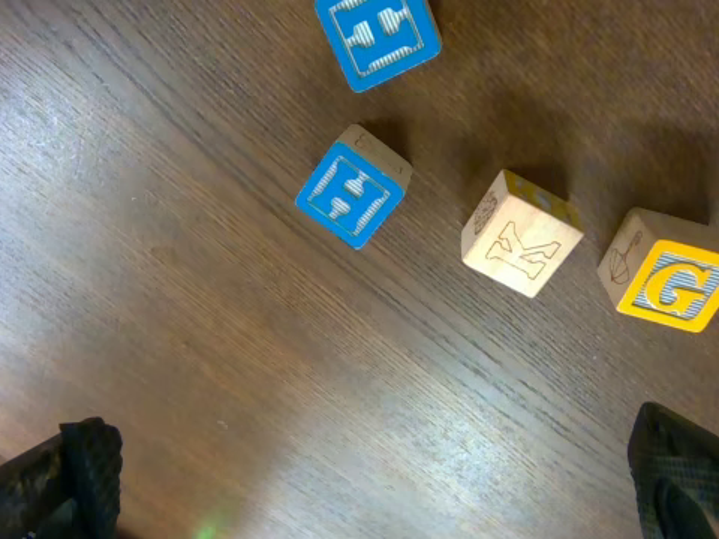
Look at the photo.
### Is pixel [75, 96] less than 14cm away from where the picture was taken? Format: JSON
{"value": false}

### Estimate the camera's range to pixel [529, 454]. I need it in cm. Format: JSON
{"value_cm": 25.2}

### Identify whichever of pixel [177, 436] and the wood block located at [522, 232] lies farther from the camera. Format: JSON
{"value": "pixel [177, 436]"}

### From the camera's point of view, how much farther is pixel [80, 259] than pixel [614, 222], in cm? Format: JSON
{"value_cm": 6.0}

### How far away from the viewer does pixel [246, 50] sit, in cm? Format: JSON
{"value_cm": 18.5}

